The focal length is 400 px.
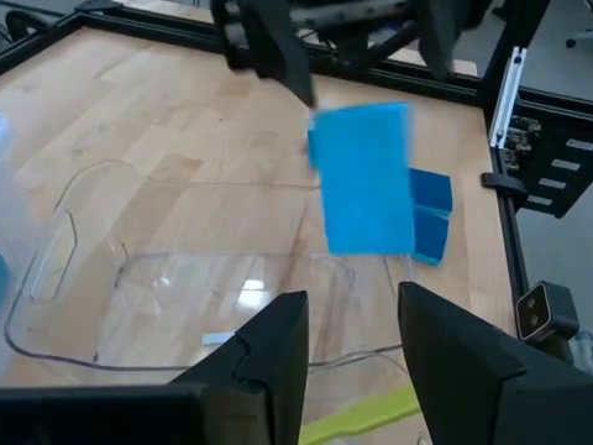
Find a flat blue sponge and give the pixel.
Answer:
[363, 192]

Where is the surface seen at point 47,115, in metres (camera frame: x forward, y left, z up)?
(0.543, 0.331, 0.142)

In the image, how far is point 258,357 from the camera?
0.218ft

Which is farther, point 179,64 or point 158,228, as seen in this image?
point 179,64

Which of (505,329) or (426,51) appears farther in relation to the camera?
(505,329)

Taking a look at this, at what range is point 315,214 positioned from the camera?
0.459 m

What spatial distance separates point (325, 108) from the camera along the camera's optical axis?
24.10 inches

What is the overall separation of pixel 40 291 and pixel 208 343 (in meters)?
0.162

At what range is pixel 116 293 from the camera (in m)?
0.372

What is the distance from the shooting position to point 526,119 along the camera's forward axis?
65.0cm

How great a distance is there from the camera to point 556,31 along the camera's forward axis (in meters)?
3.269

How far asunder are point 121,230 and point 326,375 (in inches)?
10.03

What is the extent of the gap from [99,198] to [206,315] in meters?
0.196

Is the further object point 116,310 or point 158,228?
point 158,228

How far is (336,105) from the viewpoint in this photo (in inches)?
24.28

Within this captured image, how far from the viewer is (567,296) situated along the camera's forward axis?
0.343 meters

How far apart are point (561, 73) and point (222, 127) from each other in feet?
10.096

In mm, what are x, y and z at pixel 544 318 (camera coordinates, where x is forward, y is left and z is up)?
(337, -216, -84)
